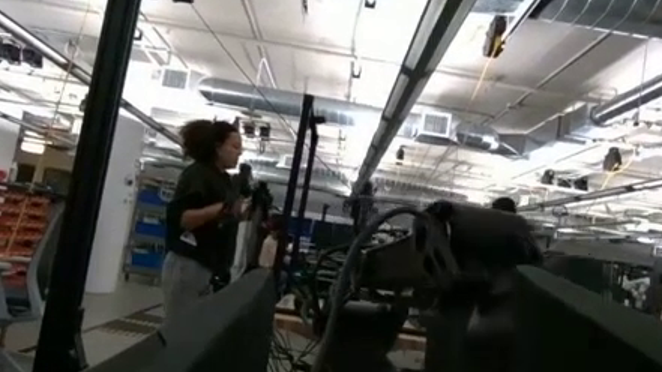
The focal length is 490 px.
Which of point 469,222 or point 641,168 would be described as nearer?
point 469,222

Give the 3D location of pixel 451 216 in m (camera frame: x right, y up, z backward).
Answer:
(0.078, -0.020, -0.312)

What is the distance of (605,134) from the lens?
4897 millimetres

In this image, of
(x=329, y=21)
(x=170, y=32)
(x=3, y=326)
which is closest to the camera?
(x=3, y=326)

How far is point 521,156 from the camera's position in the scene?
5495 mm

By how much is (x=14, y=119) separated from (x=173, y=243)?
4.082m

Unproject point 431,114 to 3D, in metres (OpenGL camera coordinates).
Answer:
(1.112, 0.783, -5.361)

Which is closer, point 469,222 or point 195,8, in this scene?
point 469,222

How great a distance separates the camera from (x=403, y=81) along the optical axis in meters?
3.196

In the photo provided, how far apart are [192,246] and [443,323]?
84.61 inches

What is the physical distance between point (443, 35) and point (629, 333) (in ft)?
8.451

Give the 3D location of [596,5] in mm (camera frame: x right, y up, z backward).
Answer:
(1428, 970, -2591)

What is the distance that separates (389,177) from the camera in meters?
5.763

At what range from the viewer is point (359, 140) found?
18.075ft

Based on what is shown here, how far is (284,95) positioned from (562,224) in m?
3.567

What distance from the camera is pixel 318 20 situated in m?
4.046

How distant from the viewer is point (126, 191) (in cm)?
532.2

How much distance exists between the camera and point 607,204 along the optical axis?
17.889ft

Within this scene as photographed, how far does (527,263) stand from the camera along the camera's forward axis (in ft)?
1.000

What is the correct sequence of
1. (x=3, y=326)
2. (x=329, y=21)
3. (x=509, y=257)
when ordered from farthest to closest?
(x=329, y=21) > (x=3, y=326) > (x=509, y=257)

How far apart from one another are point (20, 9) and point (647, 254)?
640.7 cm

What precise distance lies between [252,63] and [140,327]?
2732 mm

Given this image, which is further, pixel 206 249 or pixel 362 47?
pixel 362 47
